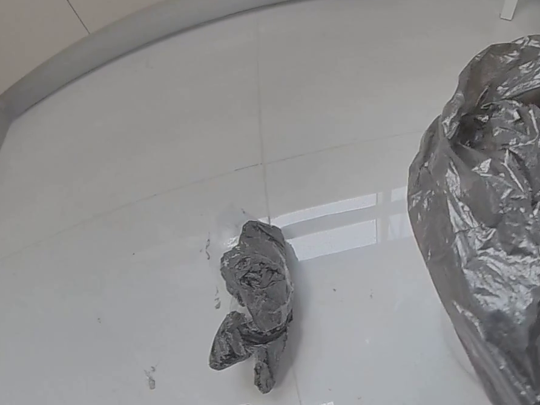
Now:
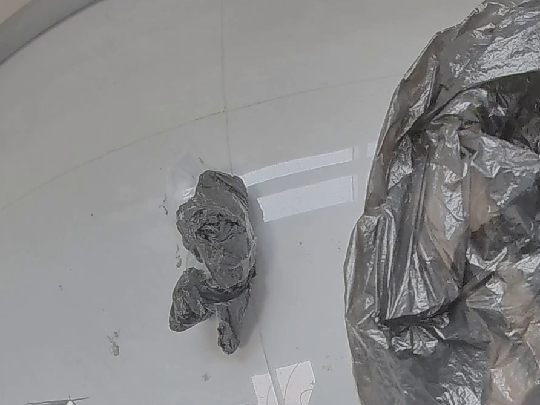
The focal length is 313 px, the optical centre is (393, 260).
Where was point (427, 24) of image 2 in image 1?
[449, 79]
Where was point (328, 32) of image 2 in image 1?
[357, 89]
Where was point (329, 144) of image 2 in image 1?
[361, 197]
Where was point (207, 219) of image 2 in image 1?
[251, 267]
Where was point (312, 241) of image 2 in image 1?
[345, 288]
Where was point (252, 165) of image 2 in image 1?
[286, 208]
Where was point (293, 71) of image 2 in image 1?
[326, 126]
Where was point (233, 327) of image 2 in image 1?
[271, 368]
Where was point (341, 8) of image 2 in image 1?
[368, 65]
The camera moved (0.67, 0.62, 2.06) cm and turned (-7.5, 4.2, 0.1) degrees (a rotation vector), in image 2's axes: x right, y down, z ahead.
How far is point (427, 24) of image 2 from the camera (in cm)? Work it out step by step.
Same point in image 1: (449, 79)
Lens distortion: too large to triangulate
Estimated depth ≈ 42.4 cm
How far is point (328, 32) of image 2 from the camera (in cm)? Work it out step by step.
Same point in image 1: (357, 89)
Lens distortion: too large to triangulate
Estimated depth ≈ 40.0 cm
